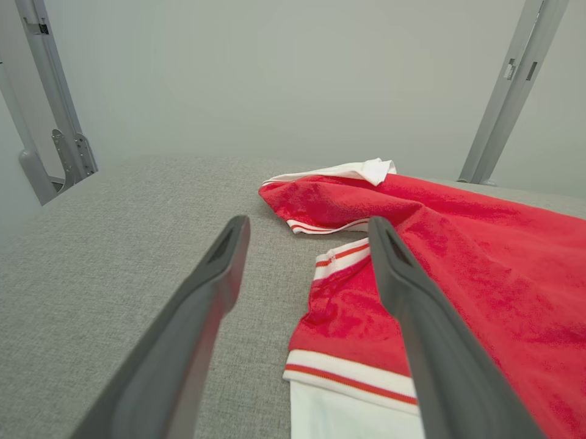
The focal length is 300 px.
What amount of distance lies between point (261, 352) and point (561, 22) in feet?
2.427

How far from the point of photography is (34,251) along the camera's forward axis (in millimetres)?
253

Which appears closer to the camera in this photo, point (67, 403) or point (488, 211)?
point (67, 403)

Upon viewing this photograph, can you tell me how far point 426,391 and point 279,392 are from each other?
0.128 m

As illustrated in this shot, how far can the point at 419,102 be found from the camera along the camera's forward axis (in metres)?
0.610

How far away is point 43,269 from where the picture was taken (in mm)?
236

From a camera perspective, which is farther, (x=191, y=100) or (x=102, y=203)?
(x=191, y=100)

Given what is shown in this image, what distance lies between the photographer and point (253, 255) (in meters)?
0.250

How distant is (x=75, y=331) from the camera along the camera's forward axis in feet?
0.632

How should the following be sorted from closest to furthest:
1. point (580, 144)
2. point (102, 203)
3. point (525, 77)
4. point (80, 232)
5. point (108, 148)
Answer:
point (80, 232) → point (102, 203) → point (525, 77) → point (580, 144) → point (108, 148)

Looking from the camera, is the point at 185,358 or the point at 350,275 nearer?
the point at 185,358

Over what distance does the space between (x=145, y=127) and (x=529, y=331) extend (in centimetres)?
81.3

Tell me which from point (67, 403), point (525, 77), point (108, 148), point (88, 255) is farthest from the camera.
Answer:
point (108, 148)

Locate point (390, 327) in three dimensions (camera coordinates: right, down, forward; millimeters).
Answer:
(65, 73, 200)

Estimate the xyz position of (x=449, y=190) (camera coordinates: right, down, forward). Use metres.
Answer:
(0.161, -0.030, 0.302)

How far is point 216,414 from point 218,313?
0.116 metres

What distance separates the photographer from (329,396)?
16.8cm

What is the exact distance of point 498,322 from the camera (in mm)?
199

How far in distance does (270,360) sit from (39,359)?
0.458ft

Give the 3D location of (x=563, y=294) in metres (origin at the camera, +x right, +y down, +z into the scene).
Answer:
(0.207, 0.058, 0.220)

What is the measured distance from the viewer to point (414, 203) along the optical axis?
0.736ft

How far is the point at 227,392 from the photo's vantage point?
0.167 m

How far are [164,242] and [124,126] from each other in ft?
2.056
